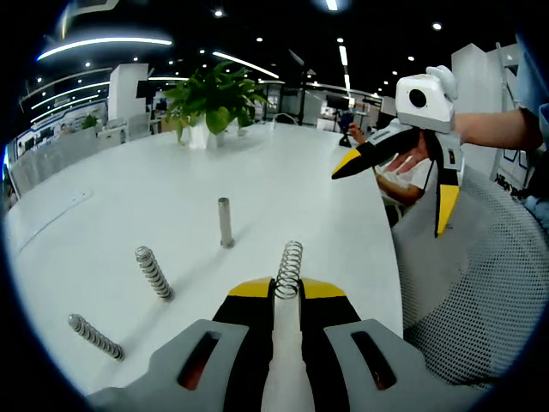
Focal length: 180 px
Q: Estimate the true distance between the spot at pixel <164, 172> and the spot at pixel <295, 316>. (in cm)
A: I get 41.4 centimeters.
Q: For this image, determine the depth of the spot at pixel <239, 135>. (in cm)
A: Roughly 82.5 centimeters from the viewpoint.
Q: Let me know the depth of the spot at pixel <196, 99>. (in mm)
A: The camera is 443 millimeters from the spot at pixel <196, 99>.
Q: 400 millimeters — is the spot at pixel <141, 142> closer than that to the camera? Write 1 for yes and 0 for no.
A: 0
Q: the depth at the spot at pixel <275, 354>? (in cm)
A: 9.9 centimeters or so.
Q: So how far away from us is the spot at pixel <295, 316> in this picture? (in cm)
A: It's roughly 13.1 centimeters from the lens.
